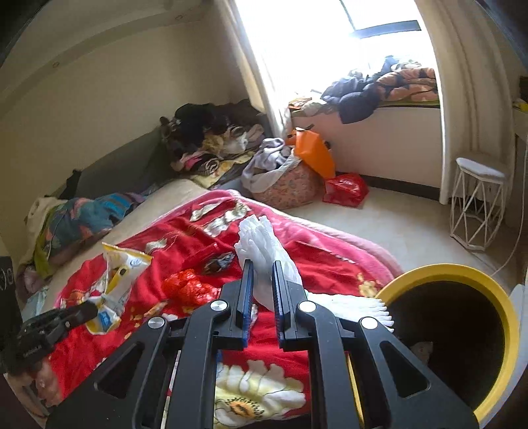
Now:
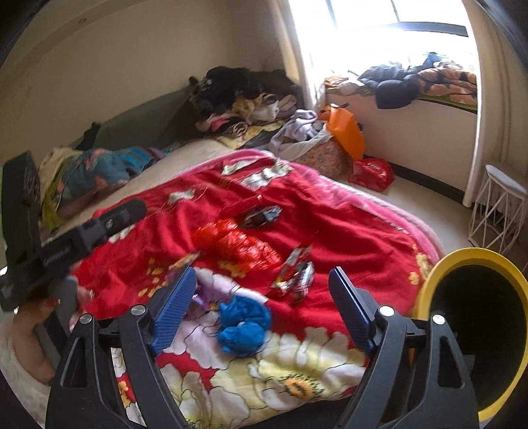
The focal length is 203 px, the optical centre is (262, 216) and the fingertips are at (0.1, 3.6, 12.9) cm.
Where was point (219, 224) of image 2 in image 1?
[181, 274]
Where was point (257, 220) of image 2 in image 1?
[213, 267]
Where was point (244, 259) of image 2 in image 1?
[202, 304]
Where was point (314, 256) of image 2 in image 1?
[257, 299]
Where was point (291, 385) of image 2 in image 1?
[235, 406]
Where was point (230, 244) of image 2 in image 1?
[189, 293]
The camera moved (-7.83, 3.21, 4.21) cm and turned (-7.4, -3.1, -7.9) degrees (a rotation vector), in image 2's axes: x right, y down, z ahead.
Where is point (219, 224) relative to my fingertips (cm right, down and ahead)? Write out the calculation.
Match in image 1: (181, 274)
Lens distortion: too large to triangulate
Estimated depth ≈ 34.1 cm
Right of the camera = (x − centre x) × depth ÷ focal length = (219 − 262) × 34.1 ÷ 203 = -7.2 cm
Down from the camera = (y − centre y) × depth ÷ focal length = (224 − 216) × 34.1 ÷ 203 = 1.3 cm
Offset = (right, down, depth) − fingertips = (-7.2, 1.3, 34.1) − (0.1, 3.6, 12.9) = (-7.3, -2.3, 21.2) cm
Would the fingertips close on that exact spot? no
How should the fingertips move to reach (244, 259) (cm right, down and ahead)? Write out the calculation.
Match in image 1: (202, 304)
Lens distortion: too large to triangulate
Estimated depth ≈ 29.5 cm
Right of the camera = (x − centre x) × depth ÷ focal length = (244 − 262) × 29.5 ÷ 203 = -2.6 cm
Down from the camera = (y − centre y) × depth ÷ focal length = (259 − 216) × 29.5 ÷ 203 = 6.2 cm
Offset = (right, down, depth) − fingertips = (-2.6, 6.2, 29.5) − (0.1, 3.6, 12.9) = (-2.7, 2.6, 16.6) cm
Would the fingertips close on that exact spot? no
